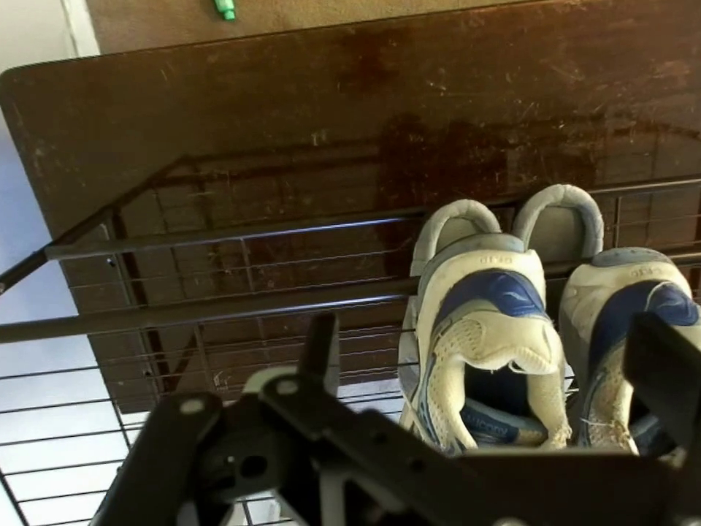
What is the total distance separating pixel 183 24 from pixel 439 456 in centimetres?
144.8

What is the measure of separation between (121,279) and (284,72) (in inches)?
13.71

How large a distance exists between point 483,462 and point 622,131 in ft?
2.229

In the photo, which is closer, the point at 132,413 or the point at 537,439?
the point at 537,439

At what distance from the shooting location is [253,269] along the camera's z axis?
0.744 m

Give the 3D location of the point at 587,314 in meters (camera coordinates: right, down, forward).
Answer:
(0.159, 0.035, 0.349)

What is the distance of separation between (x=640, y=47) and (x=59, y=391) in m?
1.156

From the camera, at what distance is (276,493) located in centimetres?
11.6

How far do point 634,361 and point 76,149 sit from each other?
0.682 m

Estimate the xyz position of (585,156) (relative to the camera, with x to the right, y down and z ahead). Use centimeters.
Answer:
(30.3, -13.7, 67.1)

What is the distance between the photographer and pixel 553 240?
1.698 ft

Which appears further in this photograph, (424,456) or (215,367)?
(215,367)

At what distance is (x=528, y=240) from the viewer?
517 mm

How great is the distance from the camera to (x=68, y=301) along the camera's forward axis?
115.7 cm

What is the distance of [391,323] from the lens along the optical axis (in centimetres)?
78.1

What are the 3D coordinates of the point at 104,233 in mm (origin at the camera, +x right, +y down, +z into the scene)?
(-311, -37, 701)

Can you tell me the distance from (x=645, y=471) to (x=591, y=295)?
281 mm

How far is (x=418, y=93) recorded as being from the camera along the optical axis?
25.25 inches

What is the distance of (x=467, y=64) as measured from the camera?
62.8 cm

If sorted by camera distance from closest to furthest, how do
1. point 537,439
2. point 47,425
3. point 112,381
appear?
point 537,439
point 112,381
point 47,425

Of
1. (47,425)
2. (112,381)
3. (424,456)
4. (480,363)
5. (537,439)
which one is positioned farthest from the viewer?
(47,425)

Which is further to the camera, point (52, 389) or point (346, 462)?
point (52, 389)

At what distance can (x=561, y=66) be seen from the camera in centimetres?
62.9
